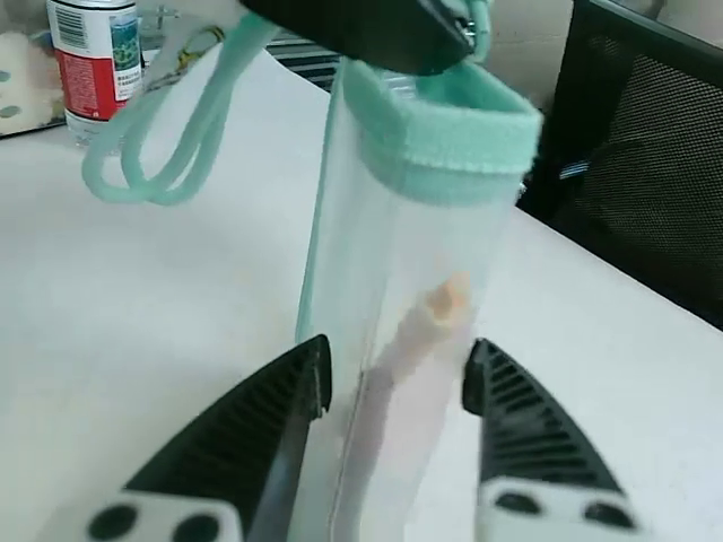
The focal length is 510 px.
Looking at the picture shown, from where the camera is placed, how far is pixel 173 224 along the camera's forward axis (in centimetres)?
39.6

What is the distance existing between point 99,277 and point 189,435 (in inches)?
11.36

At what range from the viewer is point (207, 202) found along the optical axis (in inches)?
16.79

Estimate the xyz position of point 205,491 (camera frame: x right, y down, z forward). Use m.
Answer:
(-0.026, 0.034, 0.079)

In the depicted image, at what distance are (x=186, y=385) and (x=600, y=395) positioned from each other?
0.892 feet

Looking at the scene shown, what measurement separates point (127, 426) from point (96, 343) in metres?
0.061

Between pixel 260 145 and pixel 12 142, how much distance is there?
0.211 meters

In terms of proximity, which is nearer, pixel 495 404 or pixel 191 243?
pixel 495 404

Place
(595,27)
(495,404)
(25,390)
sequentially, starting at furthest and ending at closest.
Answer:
(595,27), (25,390), (495,404)

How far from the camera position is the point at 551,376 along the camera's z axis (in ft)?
1.177

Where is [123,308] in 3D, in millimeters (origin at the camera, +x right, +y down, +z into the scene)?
(-158, 24, 323)

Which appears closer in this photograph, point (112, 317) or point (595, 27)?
point (112, 317)

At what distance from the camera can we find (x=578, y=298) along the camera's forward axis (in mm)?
436

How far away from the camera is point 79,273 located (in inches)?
13.28

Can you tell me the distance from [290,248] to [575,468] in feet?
1.108

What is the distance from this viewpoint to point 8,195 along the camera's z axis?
0.380 m

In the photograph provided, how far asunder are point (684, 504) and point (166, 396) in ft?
1.005

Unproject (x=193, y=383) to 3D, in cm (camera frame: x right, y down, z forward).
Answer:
(-10.3, 6.4, 29.3)

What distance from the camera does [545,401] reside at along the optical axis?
4.18 inches

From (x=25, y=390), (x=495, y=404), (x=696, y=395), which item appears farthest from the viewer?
(x=696, y=395)

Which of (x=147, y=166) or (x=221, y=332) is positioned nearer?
(x=221, y=332)

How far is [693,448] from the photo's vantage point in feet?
1.099

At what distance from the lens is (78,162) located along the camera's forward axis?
43.0 cm
